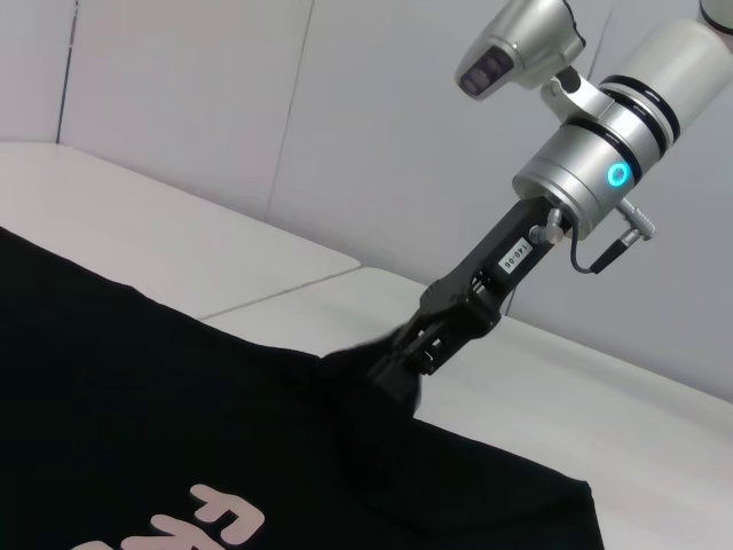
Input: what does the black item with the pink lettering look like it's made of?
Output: It looks like it's made of soft fabric.
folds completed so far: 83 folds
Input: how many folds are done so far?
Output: 83 folds are done so far.
Input: Which is the more faraway one, the pale wall at (229, 103) or the spot at (68, 435)? Answer in JSON.
Output: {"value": "pale wall at (229, 103)"}
Input: what depth is the spot at (108, 369) at
Use cm. Answer in JSON.
Output: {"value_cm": 47.6}
Input: hey which is further back, the spot at (385, 315) or the spot at (636, 494)
Answer in JSON.
Output: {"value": "spot at (385, 315)"}
Input: Length of the straight line joining the pale wall at (229, 103) and the spot at (385, 315) (cm)? Answer in JSON.
Output: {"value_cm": 39.7}
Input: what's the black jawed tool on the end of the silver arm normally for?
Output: gripping and holding objects
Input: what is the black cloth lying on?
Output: The black cloth is lying on a white surface.
